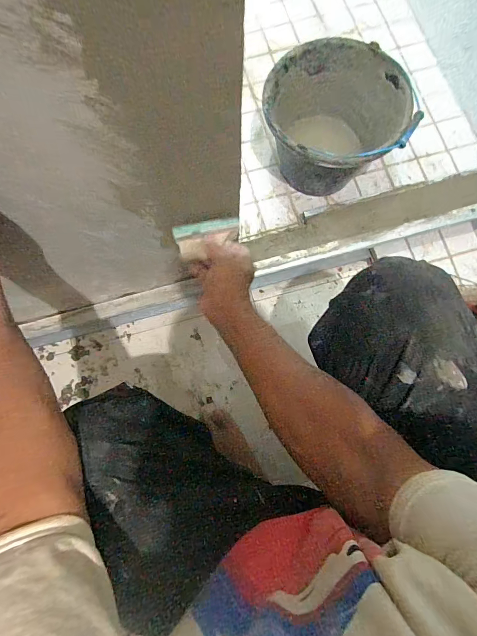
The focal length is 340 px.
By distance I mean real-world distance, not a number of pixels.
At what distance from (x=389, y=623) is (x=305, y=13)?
4.152ft

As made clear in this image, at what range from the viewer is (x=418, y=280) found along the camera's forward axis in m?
0.354

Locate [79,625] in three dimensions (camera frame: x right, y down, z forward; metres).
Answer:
(-0.098, 0.190, 0.208)

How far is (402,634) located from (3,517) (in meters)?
0.265

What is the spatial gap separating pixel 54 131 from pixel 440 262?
31.23 inches

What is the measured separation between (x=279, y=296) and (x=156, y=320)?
0.951 ft

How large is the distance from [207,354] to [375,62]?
0.686m

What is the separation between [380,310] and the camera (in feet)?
1.207

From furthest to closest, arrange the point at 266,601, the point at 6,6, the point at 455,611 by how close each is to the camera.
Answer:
the point at 266,601
the point at 6,6
the point at 455,611

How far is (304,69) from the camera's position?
726 mm

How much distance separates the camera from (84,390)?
73.1 centimetres

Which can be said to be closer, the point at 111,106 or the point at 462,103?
the point at 111,106

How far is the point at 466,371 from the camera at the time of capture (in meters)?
0.336

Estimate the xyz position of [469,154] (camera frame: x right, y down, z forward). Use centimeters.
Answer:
(57.5, -40.6, 83.7)

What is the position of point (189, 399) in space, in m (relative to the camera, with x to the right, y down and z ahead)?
(-0.107, 0.177, 0.731)

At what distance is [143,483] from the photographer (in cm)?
33.6

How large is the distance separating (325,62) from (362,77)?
0.083m

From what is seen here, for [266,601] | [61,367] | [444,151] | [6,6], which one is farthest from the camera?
[444,151]

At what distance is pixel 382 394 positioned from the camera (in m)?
0.365

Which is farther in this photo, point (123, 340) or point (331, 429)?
point (123, 340)

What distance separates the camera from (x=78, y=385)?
2.409 ft

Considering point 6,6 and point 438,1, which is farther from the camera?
point 438,1

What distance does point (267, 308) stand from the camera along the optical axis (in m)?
0.774
